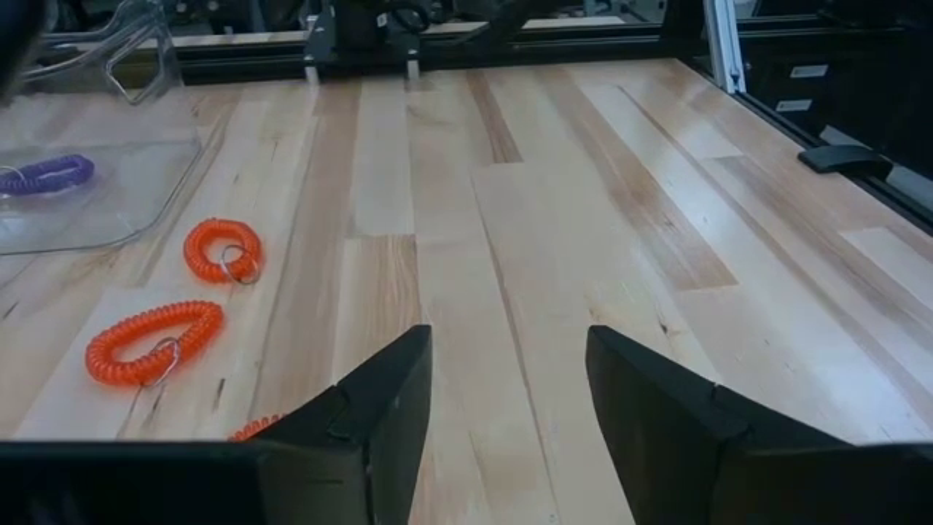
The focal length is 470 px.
Scanning the image column by column from right to left, which do you reach first, the purple keychain at <60, 174> or the red spring keychain at <241, 270>?
[A] the purple keychain
[B] the red spring keychain
Answer: B
If a push sent the red spring keychain at <241, 270> sliding away from the purple keychain at <60, 174>, which direction would it head from the camera's viewpoint, left or right?
[A] right
[B] left
Answer: A
